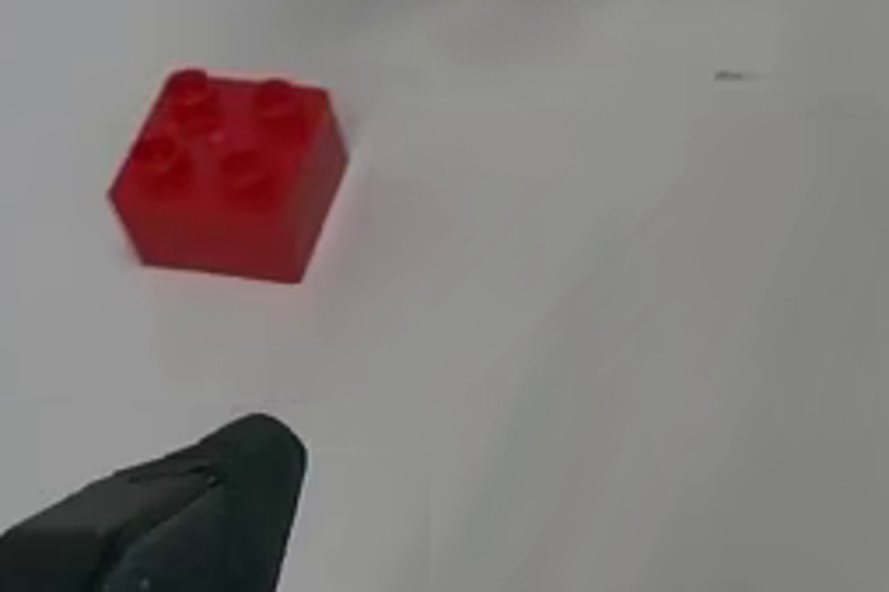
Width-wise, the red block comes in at 3.7 centimetres.
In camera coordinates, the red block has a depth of 24.1 centimetres.
